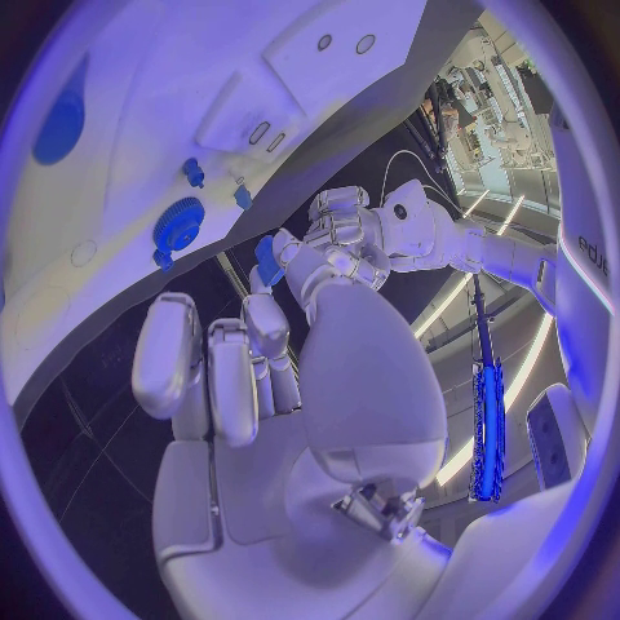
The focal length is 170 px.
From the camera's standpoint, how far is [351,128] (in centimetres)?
26.6

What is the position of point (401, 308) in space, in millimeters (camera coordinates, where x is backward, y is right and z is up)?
(-1284, 786, 13)

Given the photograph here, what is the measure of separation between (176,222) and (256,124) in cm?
10.6

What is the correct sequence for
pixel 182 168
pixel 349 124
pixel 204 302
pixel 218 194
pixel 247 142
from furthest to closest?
1. pixel 204 302
2. pixel 349 124
3. pixel 218 194
4. pixel 247 142
5. pixel 182 168

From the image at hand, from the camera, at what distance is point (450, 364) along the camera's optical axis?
2.260m

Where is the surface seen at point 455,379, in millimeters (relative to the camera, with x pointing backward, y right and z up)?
(-2026, 2360, -866)

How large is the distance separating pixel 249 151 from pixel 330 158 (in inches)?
11.83

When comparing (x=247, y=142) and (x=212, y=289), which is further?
(x=212, y=289)

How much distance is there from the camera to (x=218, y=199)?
19.1 centimetres

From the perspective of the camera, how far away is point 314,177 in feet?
1.416

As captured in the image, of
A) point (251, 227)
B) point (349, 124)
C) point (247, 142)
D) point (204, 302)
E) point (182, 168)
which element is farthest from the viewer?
point (204, 302)

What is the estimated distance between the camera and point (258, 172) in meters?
0.209

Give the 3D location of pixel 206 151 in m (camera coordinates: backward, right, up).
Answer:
(-0.109, -0.083, 0.107)

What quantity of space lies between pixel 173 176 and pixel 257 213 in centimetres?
27.7

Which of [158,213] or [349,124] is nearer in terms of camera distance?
[158,213]

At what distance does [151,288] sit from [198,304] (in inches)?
23.17

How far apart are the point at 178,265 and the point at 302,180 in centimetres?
31.8

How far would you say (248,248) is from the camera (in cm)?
107.1

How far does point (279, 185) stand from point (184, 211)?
226mm

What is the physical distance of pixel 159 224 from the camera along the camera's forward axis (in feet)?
0.414

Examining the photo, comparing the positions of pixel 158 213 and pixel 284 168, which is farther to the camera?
pixel 284 168

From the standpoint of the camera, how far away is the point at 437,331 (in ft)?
9.537

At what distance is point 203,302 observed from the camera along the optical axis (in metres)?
0.765
